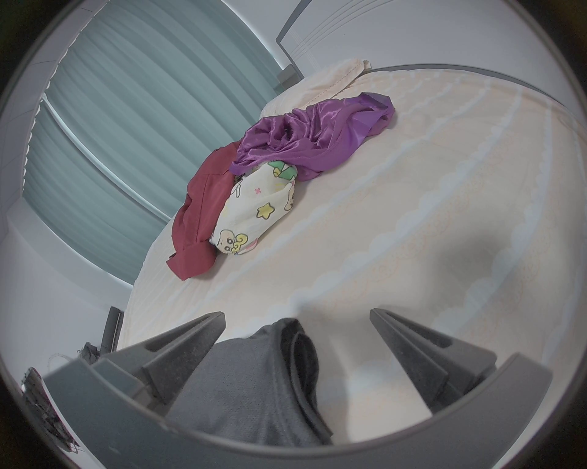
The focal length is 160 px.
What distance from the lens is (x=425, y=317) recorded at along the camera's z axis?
75 mm

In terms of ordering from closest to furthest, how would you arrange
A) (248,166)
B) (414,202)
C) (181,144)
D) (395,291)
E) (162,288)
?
(395,291), (414,202), (248,166), (162,288), (181,144)

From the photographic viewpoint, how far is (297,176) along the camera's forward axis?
0.748ft

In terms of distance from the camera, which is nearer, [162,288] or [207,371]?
[207,371]

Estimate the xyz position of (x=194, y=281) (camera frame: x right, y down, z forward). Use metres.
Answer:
(-0.189, 0.090, 0.267)

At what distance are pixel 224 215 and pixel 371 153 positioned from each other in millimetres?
212

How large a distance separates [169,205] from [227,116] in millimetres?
1044

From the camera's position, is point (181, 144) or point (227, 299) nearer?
point (227, 299)

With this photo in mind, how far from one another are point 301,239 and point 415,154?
6.58 inches

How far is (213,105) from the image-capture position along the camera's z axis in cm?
99.5

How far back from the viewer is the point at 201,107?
0.969 metres

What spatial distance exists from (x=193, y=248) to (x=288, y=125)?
243 mm

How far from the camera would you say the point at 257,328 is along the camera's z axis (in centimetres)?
14.2

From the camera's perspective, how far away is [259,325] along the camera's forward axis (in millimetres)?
143

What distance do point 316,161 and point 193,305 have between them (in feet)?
0.969

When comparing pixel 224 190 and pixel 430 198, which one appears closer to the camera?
pixel 430 198

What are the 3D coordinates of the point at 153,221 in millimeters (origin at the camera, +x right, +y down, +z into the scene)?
(-1535, -143, 1380)

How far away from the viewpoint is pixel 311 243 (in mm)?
163

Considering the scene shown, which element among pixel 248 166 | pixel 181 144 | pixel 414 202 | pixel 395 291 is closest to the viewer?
pixel 395 291

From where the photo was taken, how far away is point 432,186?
114mm

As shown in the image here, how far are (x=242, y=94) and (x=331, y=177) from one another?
4.803ft

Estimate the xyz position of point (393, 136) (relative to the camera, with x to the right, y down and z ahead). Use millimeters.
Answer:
(141, -138, 177)

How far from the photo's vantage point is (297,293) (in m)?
0.140
